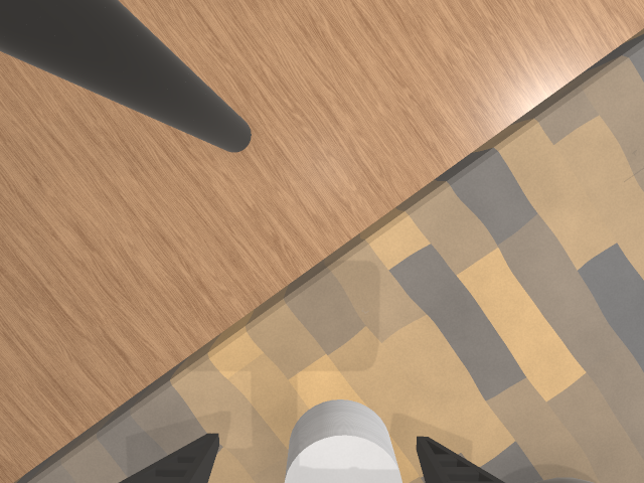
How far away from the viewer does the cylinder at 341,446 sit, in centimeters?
15.3 cm

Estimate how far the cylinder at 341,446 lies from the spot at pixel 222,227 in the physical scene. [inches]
39.5 in

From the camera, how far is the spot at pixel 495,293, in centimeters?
17.3 cm

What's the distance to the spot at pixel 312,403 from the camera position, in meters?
0.178 m

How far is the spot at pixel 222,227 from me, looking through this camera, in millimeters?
1113 mm

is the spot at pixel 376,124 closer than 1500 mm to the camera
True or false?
True

